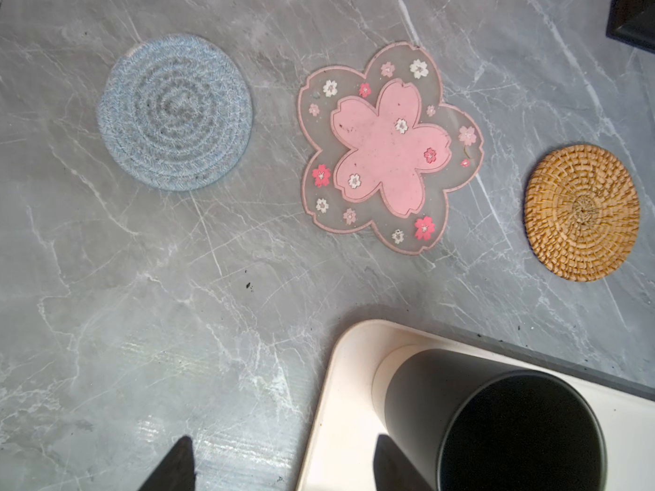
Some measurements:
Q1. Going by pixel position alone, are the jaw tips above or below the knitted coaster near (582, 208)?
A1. below

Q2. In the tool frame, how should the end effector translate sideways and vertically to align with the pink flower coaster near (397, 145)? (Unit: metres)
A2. 0.09 metres to the right; 0.06 metres up

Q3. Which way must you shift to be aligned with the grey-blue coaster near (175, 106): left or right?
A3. left

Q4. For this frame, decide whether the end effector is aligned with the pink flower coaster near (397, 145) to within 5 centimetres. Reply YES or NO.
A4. NO

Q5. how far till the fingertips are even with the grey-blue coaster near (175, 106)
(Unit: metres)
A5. roughly 0.20 metres

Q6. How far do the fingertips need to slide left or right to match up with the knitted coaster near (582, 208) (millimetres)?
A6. 252 millimetres to the right

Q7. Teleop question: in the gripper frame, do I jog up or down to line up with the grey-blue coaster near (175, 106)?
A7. up

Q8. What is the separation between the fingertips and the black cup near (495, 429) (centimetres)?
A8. roughly 19 centimetres

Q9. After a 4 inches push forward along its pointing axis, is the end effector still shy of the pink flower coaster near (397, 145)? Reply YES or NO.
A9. YES

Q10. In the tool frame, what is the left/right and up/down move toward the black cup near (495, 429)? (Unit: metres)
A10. 0.14 metres to the right; 0.09 metres down

